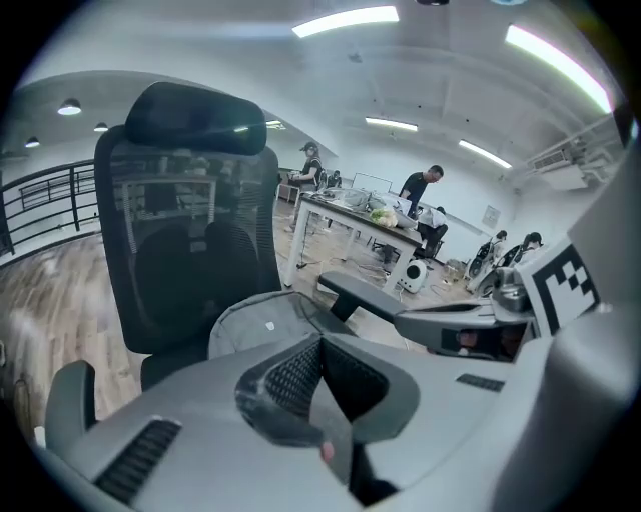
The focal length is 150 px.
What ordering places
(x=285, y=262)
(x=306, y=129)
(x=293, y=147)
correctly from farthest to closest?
1. (x=293, y=147)
2. (x=306, y=129)
3. (x=285, y=262)

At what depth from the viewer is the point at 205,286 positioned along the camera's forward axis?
32.7cm

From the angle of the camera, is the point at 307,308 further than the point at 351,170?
No

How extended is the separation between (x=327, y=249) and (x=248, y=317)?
2165 millimetres

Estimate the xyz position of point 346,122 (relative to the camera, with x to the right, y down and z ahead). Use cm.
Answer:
(82.5, -439.3, 389.0)

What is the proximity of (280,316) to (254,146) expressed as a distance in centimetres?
49.8

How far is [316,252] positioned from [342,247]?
0.670 metres

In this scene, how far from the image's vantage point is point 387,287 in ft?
2.785

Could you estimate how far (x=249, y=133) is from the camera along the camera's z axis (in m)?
0.325

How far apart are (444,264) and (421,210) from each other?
8.107ft

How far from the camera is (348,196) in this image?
3.249 ft

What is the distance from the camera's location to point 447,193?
3472mm

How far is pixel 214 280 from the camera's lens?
0.346 metres

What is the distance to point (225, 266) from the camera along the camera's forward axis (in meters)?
0.369

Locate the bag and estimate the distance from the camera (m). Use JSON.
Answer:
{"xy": [265, 325], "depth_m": 0.367}

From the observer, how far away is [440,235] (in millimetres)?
2213

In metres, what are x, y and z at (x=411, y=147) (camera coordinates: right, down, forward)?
(2.720, -3.322, 3.539)

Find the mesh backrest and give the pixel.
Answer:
[190, 250]

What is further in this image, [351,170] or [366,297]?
[351,170]
